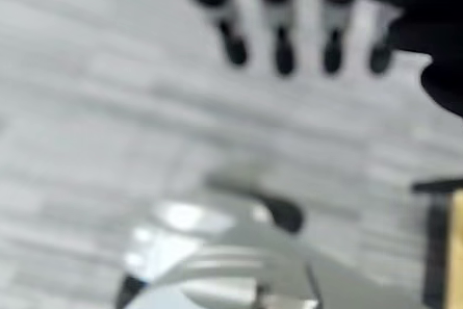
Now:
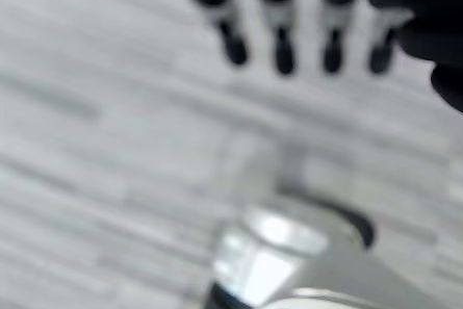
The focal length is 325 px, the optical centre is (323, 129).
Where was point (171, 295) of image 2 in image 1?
[97, 303]
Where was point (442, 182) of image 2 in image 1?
[362, 164]
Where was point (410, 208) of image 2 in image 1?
[335, 191]
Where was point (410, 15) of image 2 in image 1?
on the gripper
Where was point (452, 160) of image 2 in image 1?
[370, 144]
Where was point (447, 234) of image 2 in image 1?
[369, 210]
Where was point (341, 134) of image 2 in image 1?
[267, 127]
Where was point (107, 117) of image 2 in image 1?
[12, 126]
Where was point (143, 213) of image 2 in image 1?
[59, 224]
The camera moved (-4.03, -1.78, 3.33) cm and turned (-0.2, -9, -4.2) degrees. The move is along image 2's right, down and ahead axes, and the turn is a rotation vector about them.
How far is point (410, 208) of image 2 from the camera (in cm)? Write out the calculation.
Match in image 1: (335, 191)
Lens distortion: small
With the camera's turn undone = (335, 191) rotated by (0.2, 9, 4.2) degrees = (382, 194)
Parallax in x = 382 - 410 = -28 px
Pixels from centre = 382 - 323 = 59 px
Depth = (focal length · move right - pixels from centre · move ahead) / parallax = (325 · (-4.03) - 59 · 3.33) / (-28) = (-1309.75 - 196.47) / (-28) = -1506.22 / (-28) = 53.8 cm
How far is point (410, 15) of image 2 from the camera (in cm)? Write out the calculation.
Match in image 1: it moves with the camera, so can't triangulate
Depth ≈ 9.9 cm
